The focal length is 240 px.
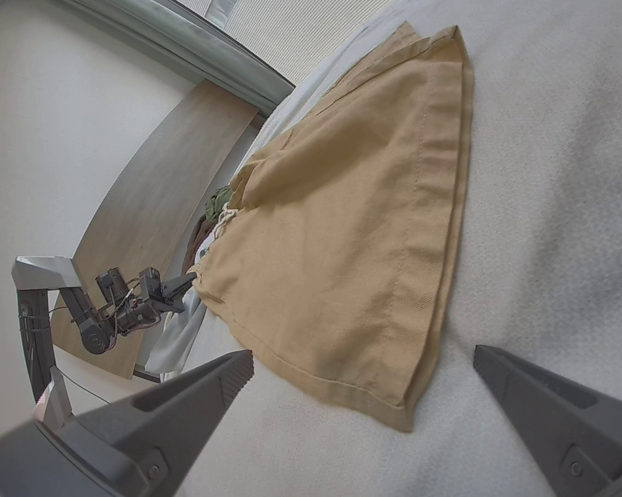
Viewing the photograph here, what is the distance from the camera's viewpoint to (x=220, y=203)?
55.3 cm

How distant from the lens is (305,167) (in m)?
0.228

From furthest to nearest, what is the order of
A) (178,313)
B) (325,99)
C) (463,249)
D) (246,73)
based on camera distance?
(246,73)
(178,313)
(325,99)
(463,249)

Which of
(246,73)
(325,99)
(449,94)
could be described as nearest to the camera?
(449,94)

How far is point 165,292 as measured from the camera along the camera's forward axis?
1.508ft

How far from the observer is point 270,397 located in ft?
0.502

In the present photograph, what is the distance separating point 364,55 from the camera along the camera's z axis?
0.310 meters

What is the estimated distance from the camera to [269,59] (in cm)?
111.9

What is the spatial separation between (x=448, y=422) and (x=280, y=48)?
58.82 inches

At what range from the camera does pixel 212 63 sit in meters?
1.073

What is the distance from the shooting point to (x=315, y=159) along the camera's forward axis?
211mm

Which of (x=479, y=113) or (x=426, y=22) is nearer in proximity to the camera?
(x=479, y=113)

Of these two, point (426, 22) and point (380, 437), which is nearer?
point (380, 437)

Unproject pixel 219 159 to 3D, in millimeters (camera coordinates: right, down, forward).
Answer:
(-481, -446, 1180)

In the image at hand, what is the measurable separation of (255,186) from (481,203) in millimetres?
285

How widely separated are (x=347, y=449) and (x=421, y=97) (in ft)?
0.605

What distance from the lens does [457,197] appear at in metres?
0.094

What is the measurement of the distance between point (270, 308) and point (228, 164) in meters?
1.238

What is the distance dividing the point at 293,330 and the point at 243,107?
4.882 feet

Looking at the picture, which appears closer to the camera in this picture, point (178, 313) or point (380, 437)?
point (380, 437)

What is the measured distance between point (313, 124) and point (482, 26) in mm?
185

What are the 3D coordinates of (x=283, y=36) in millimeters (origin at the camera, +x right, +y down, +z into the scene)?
(-195, -1064, 979)

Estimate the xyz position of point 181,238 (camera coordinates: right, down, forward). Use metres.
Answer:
(-0.573, -0.039, 1.023)
